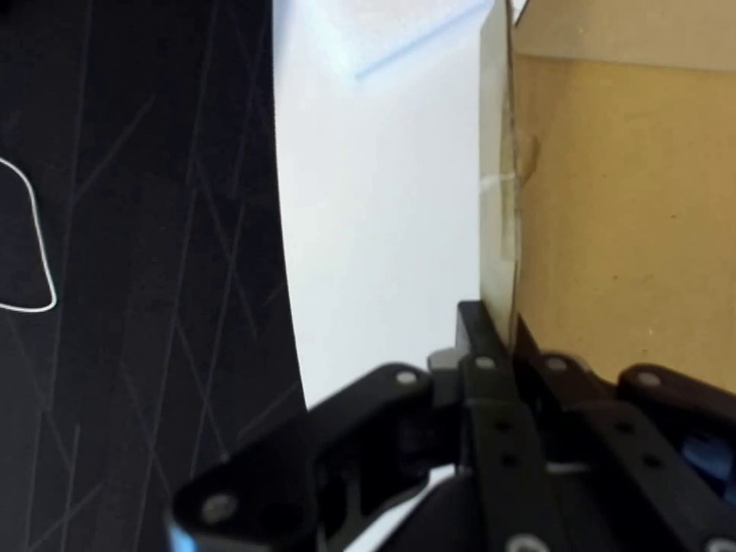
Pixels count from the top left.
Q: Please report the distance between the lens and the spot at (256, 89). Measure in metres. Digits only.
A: 1.066
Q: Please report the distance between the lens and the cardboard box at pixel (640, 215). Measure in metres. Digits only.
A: 0.188
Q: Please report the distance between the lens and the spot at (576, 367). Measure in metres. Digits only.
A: 0.126
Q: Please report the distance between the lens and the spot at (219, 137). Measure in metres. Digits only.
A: 1.103
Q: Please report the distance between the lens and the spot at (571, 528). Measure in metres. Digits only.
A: 0.082
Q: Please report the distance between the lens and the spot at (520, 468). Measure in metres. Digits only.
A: 0.086
